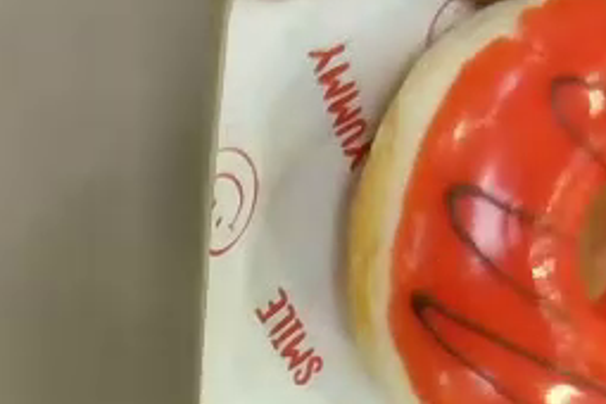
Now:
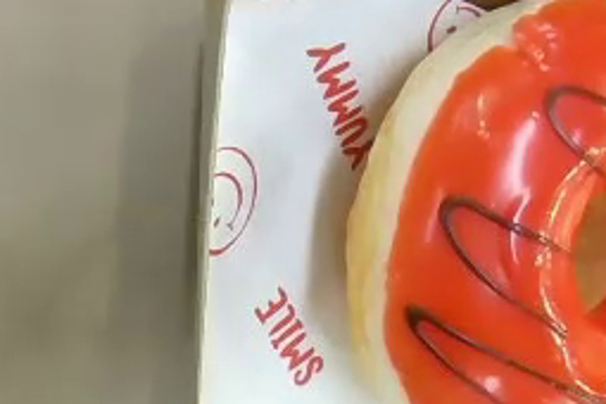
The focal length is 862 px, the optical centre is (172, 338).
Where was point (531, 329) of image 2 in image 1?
moved
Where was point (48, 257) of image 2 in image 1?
[28, 231]
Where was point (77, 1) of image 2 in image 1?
out of view
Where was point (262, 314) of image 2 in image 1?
moved
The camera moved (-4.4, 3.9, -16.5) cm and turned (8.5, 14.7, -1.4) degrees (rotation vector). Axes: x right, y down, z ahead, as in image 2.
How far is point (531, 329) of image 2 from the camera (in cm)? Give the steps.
Match in image 1: it moved, so can't triangulate
Depth ≈ 14.3 cm
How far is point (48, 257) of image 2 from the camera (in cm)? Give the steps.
Match in image 1: (28, 231)
Lens distortion: small
Corrected for the turn = (28, 231) rotated by (-8.5, -14.7, 1.4) degrees = (-212, 350)
Disparity in x = -212 - 48 = -260 px
Pixels from centre = -212 - 172 = -384 px
Depth = (focal length * move right - pixels from centre * move ahead) / disparity = (862 * (-4.4) - (-384) * (-16.5)) / (-260) = (-3792.8 - 6336) / (-260) = -10128.8 / (-260) = 39.0 cm
